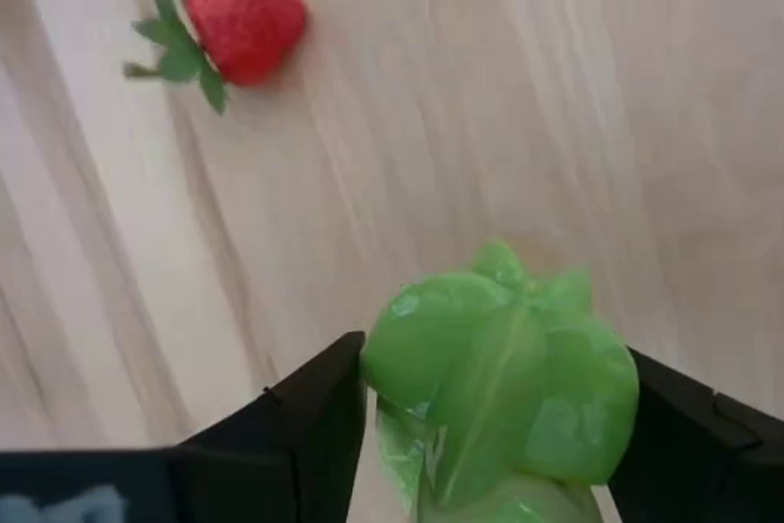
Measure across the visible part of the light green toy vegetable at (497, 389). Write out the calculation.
True size: about 4.5 cm
Opposite edges: (374, 389), (638, 389)
Size in the image = 638 - 374 = 264 px
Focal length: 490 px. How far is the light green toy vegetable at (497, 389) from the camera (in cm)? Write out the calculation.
Distance from the camera = focal length * true size / size in the image = 490 * 4.5 / 264 = 8.4 cm
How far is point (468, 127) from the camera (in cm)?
15.2
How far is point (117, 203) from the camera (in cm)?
18.7
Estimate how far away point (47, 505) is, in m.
0.036
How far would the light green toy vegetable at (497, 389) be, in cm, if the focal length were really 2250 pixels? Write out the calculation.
Distance from the camera = focal length * true size / size in the image = 2250 * 4.5 / 264 = 38.4 cm
